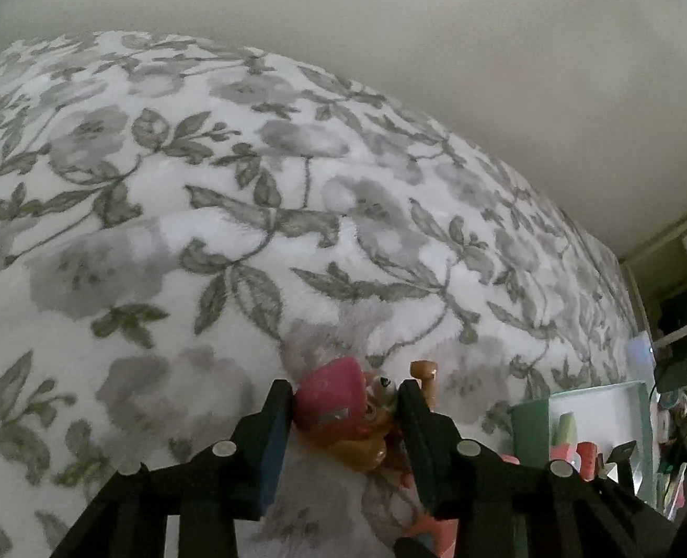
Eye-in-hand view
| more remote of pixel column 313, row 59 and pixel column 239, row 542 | Pixel column 313, row 59. |
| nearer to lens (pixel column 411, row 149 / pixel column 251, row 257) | Pixel column 251, row 257. |
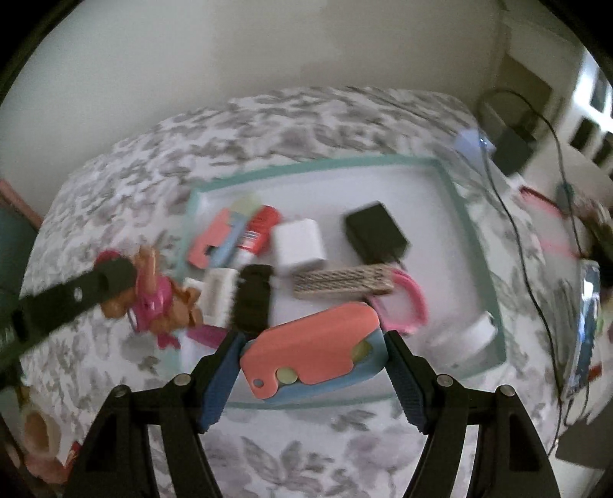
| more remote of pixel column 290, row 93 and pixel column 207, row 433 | Pixel column 290, row 93. |
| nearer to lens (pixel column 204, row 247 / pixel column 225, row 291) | Pixel column 225, row 291. |
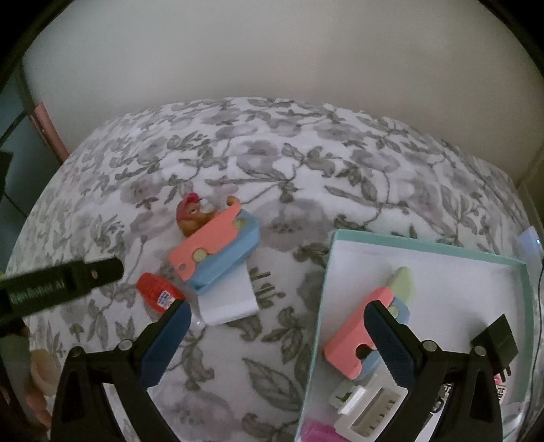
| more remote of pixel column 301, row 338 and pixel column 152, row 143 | Pixel column 152, row 143. |
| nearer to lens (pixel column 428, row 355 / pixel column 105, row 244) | Pixel column 428, row 355. |
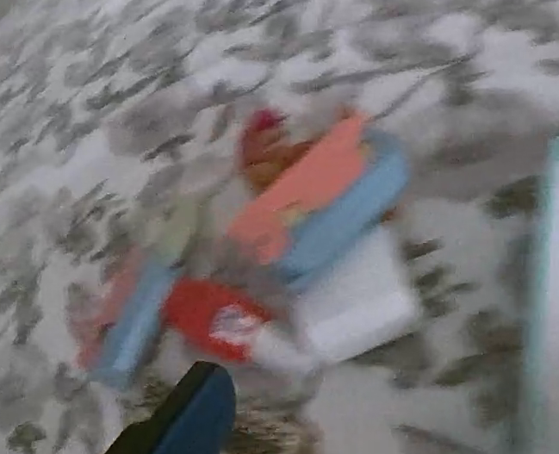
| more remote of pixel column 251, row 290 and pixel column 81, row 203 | Pixel column 81, row 203. |
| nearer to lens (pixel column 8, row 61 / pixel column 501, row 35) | Pixel column 501, row 35. |
